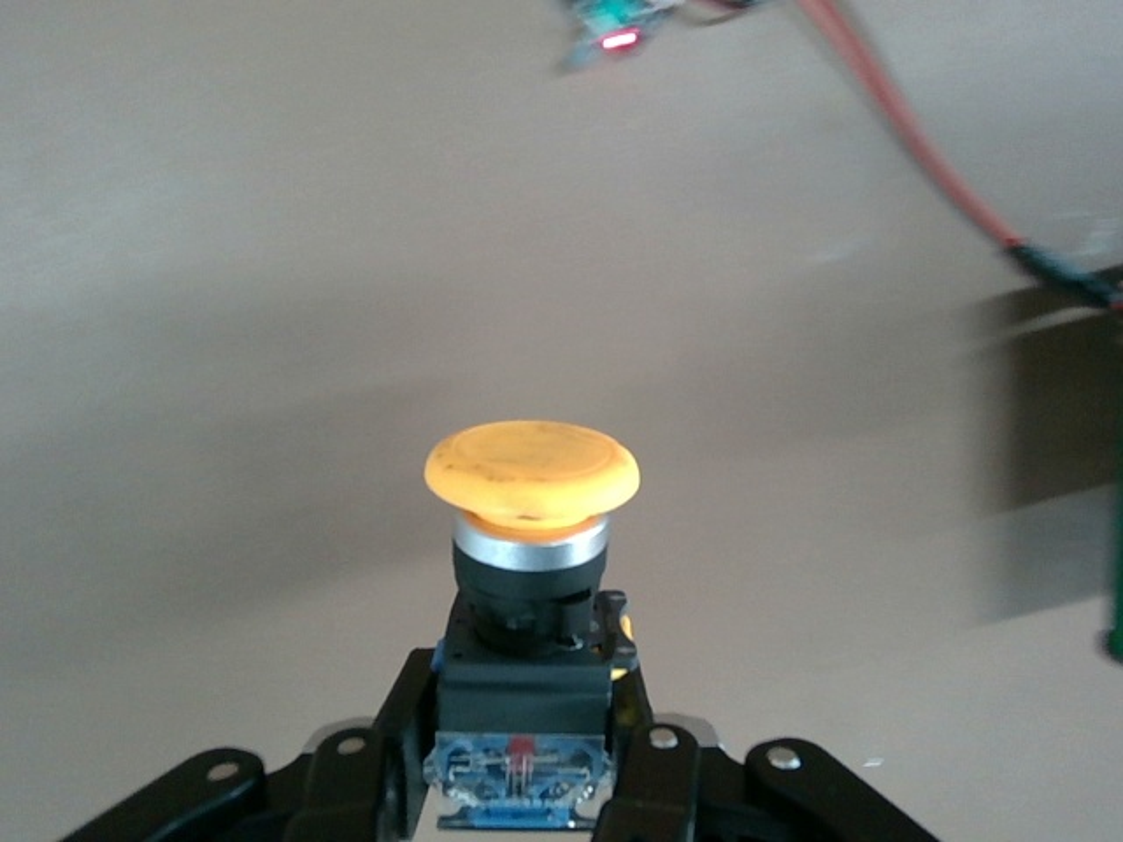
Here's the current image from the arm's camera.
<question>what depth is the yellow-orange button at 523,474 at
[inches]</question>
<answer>In this image, the depth of the yellow-orange button at 523,474 is roughly 4.5 in.</answer>
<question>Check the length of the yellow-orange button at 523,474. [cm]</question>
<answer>The longest side of the yellow-orange button at 523,474 is approximately 3.7 cm.</answer>
